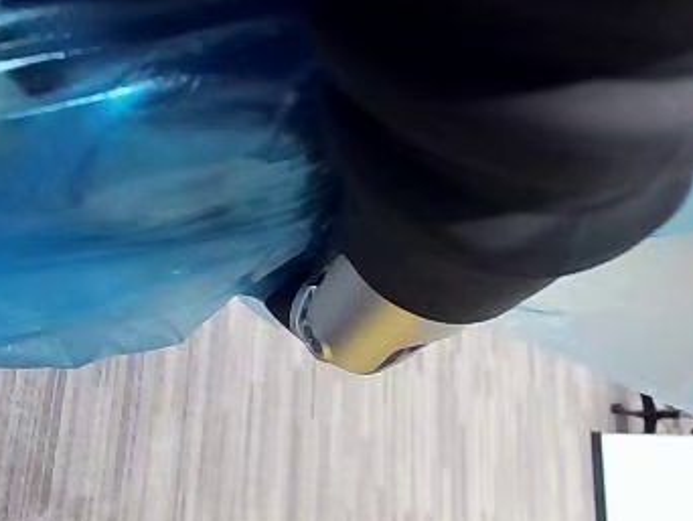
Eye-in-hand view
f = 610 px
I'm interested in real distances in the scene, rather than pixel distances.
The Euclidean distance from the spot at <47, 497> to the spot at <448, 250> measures 71.8 centimeters.
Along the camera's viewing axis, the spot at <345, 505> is 109.0 centimeters out.
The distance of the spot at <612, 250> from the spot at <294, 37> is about 5.1 centimeters.
